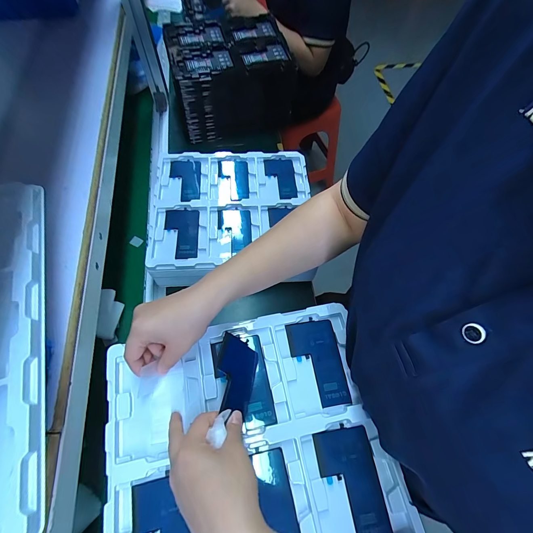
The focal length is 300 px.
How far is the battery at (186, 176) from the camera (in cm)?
63.5
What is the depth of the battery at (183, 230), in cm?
57.1
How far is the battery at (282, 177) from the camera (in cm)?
64.8
